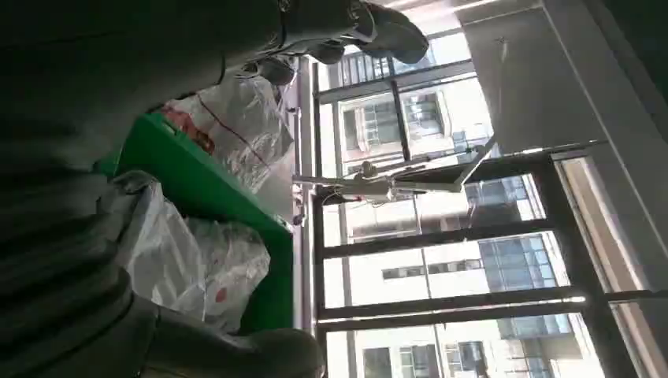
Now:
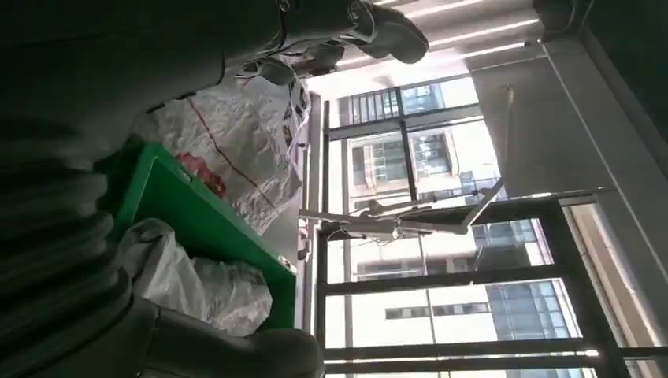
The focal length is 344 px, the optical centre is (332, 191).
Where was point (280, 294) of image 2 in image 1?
[277, 255]
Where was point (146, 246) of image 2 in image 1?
[130, 198]
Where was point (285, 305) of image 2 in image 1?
[283, 265]
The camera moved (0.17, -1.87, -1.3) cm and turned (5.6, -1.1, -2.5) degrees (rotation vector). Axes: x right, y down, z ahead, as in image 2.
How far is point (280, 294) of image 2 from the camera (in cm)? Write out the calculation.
Match in image 1: (277, 255)
Lens distortion: small
Corrected for the turn = (277, 255) rotated by (-5.6, 1.1, 2.5) degrees = (279, 288)
Parallax in y = 288 - 294 = -6 px, too small to triangulate
Depth by eye ~ 59.9 cm
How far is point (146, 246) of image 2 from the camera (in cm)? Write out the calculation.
Match in image 1: (130, 198)
Lens distortion: small
Corrected for the turn = (130, 198) rotated by (-5.6, 1.1, 2.5) degrees = (137, 223)
Parallax in y = 223 - 246 = -23 px
Pixels from centre = 223 - 191 = 32 px
Depth = (focal length * move down - pixels from centre * move ahead) / parallax = (344 * (-1.87) - 32 * (-1.3)) / (-23) = (-643.28 - (-41.6)) / (-23) = -601.68 / (-23) = 26.2 cm
